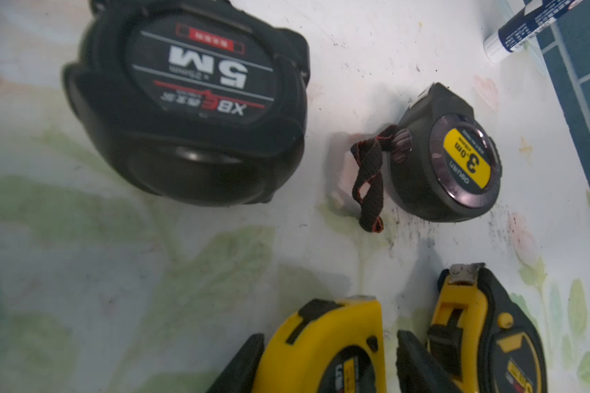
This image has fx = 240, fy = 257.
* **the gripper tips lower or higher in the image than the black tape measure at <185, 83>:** Lower
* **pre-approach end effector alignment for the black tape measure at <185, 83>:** Left by 41 millimeters / up by 88 millimeters
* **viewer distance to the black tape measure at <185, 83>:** 68 millimeters
